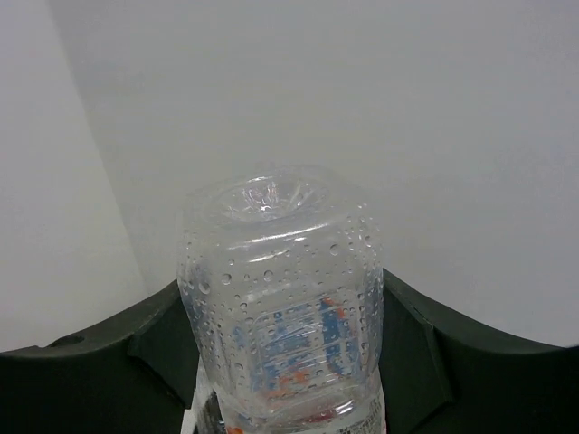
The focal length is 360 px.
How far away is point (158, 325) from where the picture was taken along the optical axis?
0.09 meters

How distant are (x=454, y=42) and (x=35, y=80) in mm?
732

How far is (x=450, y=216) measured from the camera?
362 millimetres

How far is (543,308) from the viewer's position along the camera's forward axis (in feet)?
1.13

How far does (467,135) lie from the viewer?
1.055 feet

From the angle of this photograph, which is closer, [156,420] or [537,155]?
[156,420]

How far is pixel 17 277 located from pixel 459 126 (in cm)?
81.2

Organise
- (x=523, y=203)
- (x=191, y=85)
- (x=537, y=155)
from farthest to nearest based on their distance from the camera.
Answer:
(x=191, y=85)
(x=523, y=203)
(x=537, y=155)

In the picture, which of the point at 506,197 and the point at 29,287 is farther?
the point at 29,287

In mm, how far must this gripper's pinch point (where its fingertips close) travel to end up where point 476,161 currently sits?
257

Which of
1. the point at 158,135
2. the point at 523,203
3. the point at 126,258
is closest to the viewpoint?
the point at 523,203

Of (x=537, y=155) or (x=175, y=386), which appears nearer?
(x=175, y=386)

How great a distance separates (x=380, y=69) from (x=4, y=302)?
790 millimetres

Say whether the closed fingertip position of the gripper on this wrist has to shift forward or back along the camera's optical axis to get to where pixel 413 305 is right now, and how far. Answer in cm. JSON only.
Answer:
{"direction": "back", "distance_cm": 5.1}

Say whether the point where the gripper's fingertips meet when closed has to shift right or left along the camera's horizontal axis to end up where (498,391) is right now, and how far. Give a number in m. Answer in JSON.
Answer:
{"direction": "right", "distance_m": 0.034}

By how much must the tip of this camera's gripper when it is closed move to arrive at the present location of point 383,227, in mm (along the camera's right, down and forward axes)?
(104, -15, 266)

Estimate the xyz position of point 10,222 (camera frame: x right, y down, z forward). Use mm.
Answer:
(-543, 3, 669)

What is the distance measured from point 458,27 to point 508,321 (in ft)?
0.95

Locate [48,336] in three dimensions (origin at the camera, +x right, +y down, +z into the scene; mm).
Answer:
(-530, 247, 752)

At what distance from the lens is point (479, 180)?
1.086ft

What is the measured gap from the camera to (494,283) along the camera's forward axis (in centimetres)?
36.3

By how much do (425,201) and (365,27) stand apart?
181mm

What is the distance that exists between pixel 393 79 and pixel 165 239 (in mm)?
575

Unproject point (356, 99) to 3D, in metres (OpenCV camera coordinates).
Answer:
(0.063, -0.127, 0.370)

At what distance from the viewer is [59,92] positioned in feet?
2.28

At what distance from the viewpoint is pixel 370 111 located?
0.37 m

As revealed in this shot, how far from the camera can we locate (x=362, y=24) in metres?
0.34
